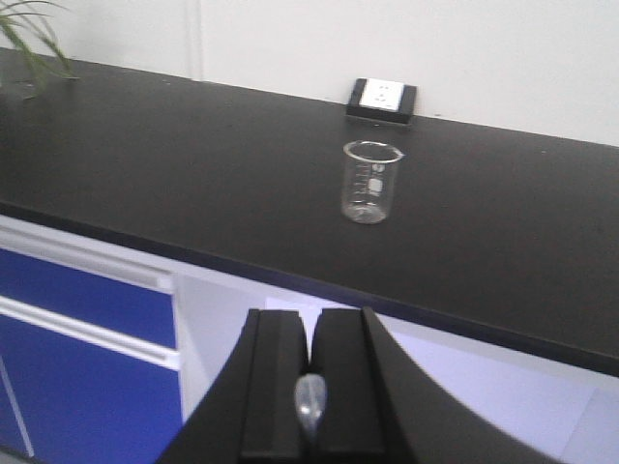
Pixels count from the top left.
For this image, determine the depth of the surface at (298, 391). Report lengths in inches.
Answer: 3.5 in
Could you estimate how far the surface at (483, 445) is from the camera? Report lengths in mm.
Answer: 68 mm
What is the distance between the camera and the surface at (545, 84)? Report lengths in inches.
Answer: 41.2 in
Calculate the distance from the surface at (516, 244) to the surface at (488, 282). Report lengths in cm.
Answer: 11.5 cm
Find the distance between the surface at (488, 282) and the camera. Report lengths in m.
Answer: 0.556 m
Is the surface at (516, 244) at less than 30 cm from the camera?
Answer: no
